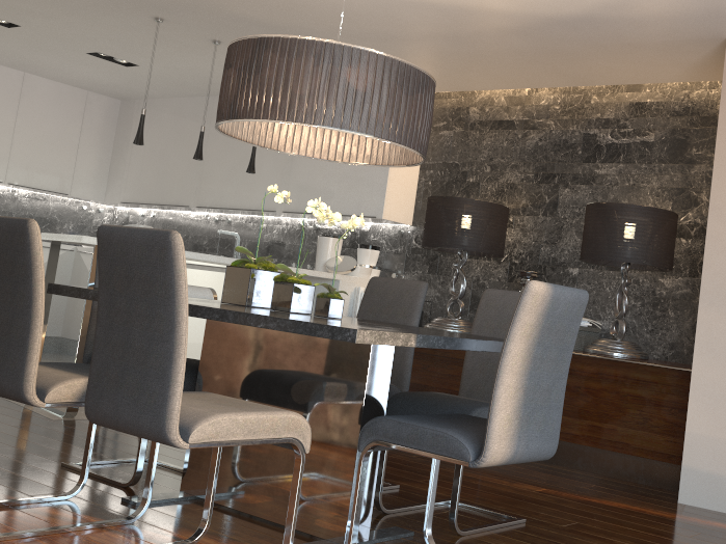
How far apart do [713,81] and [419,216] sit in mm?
2561

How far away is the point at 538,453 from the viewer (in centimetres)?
286

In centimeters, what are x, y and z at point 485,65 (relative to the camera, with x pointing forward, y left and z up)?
(606, -81, 139)

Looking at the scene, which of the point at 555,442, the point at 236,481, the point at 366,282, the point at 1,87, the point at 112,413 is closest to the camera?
the point at 112,413

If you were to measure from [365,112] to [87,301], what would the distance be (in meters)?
2.73

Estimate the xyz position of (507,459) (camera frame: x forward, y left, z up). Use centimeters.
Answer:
(274, -43, -56)

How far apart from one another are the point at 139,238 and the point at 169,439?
542 millimetres

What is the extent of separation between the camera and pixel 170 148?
8950 mm

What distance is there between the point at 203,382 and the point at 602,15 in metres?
2.74

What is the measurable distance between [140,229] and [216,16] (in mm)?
3701

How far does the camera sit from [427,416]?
303cm

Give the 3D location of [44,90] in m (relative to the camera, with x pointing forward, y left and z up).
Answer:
(9.05, 2.90, 1.69)

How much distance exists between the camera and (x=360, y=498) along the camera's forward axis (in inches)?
118

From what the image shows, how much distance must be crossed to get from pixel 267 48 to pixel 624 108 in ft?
11.7

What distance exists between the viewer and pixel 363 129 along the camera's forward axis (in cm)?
323

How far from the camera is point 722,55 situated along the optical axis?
497cm

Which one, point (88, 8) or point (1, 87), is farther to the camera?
point (1, 87)

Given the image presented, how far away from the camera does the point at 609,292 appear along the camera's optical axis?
605 cm

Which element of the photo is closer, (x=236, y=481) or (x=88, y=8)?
(x=236, y=481)

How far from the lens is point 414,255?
7.25 metres

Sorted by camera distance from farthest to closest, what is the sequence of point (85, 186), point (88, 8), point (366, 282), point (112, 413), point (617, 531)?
point (85, 186) → point (366, 282) → point (88, 8) → point (617, 531) → point (112, 413)

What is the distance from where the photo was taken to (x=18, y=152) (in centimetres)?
893
